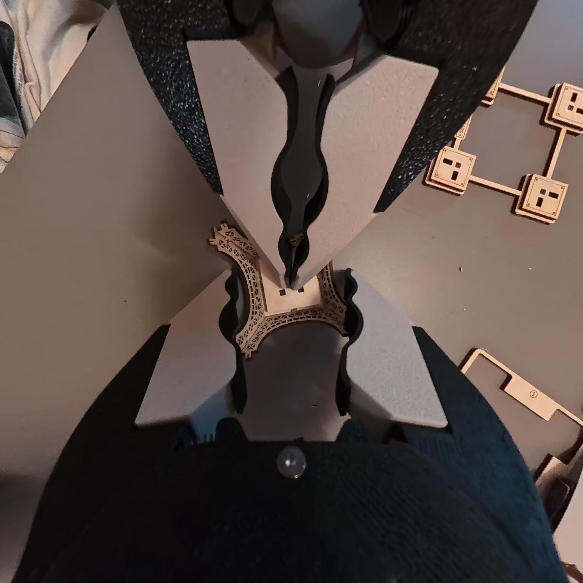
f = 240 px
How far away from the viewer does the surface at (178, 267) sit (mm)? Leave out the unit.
155
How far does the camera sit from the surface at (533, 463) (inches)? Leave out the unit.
6
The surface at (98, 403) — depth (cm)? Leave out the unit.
6
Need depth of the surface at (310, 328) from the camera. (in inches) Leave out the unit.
6
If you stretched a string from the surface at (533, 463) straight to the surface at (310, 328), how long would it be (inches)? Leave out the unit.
6
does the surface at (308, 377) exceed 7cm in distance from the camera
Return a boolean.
true
